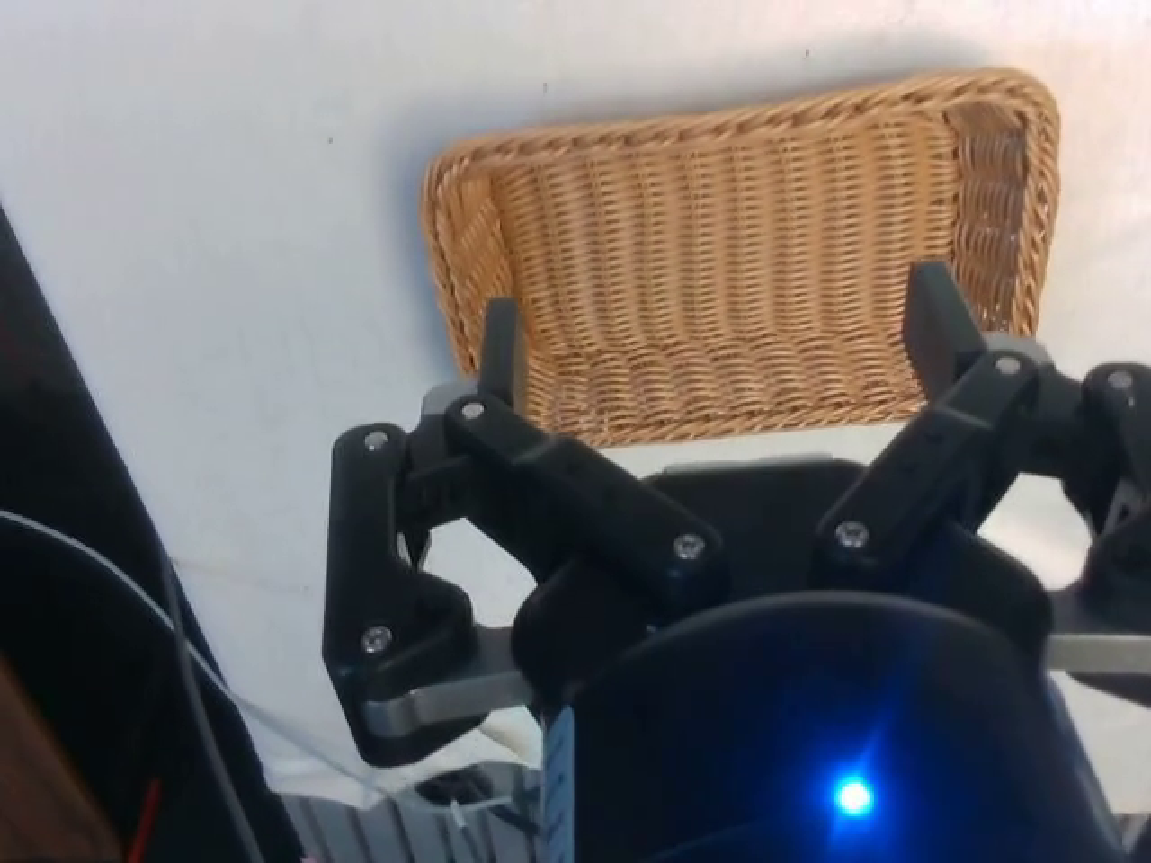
The wicker basket, length end to end?
(a) 1.299 m
(b) 0.144 m
(c) 0.625 m
(d) 0.300 m
=> d
